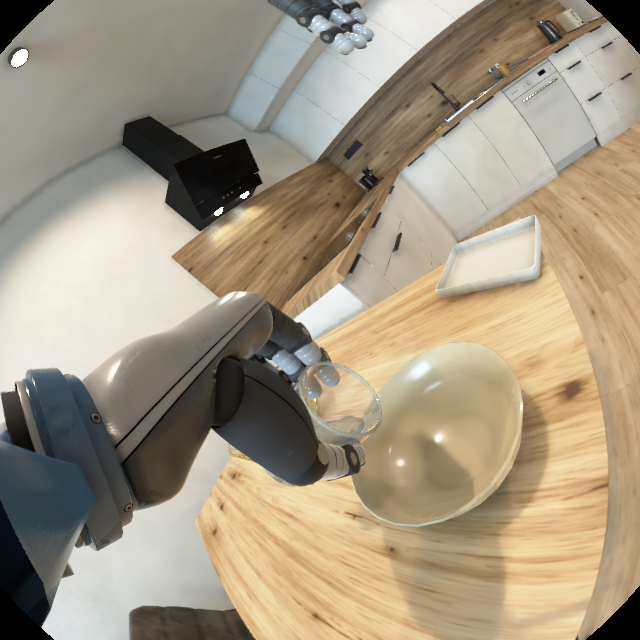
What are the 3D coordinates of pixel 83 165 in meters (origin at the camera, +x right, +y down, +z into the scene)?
(-1.528, -0.998, 0.868)

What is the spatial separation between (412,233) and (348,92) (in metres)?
1.586

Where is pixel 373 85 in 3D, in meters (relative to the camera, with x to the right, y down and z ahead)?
(0.471, -2.066, 1.485)

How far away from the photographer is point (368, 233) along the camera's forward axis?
107.6 cm

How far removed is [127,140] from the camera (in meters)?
1.044

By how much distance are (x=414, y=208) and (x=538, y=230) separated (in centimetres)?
155.0

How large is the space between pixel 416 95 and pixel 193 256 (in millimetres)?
2475

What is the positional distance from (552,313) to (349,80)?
2.501m

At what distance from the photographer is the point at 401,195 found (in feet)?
5.285

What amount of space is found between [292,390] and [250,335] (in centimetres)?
3.8

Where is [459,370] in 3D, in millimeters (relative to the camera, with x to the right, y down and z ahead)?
(167, 61, 265)

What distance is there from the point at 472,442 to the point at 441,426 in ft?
0.182

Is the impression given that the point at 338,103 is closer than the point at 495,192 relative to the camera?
No

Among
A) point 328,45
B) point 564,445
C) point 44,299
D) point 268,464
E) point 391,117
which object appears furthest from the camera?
point 391,117

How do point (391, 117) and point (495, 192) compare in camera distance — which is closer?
point (495, 192)

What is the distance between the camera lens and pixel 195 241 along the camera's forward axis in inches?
47.05

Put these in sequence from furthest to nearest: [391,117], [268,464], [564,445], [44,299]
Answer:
1. [391,117]
2. [44,299]
3. [564,445]
4. [268,464]

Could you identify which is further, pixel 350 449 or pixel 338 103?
pixel 338 103

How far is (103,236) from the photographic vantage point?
893mm

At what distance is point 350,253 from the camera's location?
87.9cm

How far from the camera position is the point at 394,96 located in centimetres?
169.3

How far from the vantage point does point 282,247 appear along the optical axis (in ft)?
5.030

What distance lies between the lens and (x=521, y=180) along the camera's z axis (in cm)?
137.5
